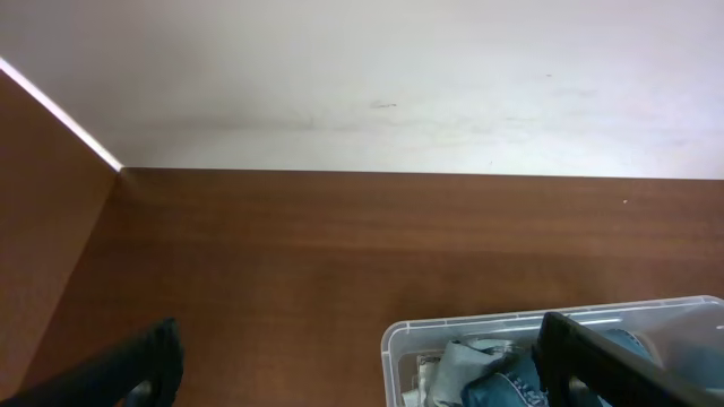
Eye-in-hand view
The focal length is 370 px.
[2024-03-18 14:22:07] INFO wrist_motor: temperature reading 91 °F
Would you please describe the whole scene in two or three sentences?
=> A brown wooden surface stretches across the view, with a pale, slightly marked surface above it. At the lower right is a clear plastic container holding folded fabric, some of it blue and denim-like. Two dark gripper fingers reach in from the bottom of the picture.
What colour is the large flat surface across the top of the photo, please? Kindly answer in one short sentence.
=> It is a pale greyish white.
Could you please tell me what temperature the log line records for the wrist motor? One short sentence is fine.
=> The log records a wrist motor temperature of 91 °F.
The pale wall near column 362, row 78 is less than 20 cm from camera, true?
=> no
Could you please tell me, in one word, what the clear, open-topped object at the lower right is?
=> Bin
Next, the distance between the pale wall near column 362, row 78 and the point at column 661, row 157.
=> Just about 50.1 cm.
